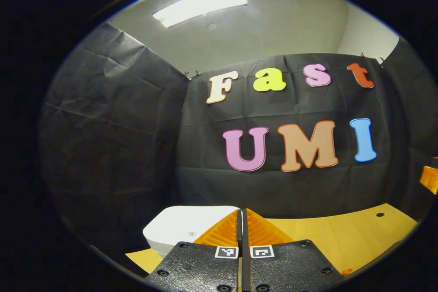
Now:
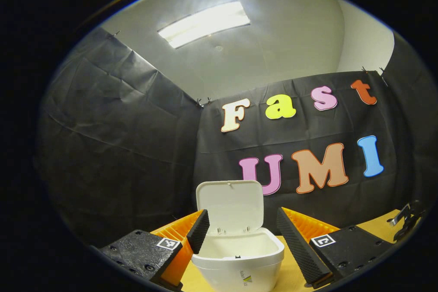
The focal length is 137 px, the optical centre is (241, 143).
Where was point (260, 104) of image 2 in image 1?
[248, 77]
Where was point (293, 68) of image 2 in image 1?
[289, 47]
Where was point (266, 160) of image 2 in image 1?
[250, 132]
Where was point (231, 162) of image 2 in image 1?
[215, 134]
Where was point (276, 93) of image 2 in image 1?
[267, 66]
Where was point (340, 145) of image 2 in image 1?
[331, 123]
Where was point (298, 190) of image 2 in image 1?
[283, 168]
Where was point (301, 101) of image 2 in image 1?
[292, 76]
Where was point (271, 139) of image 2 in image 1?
[258, 111]
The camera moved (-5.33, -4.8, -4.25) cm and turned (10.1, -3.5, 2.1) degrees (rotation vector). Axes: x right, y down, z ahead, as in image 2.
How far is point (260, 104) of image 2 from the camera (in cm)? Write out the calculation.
In image 1: (248, 77)
Lens distortion: too large to triangulate
Estimated depth ≈ 104.6 cm
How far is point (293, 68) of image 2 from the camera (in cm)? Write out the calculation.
In image 1: (289, 47)
Lens distortion: too large to triangulate
Estimated depth ≈ 187.4 cm
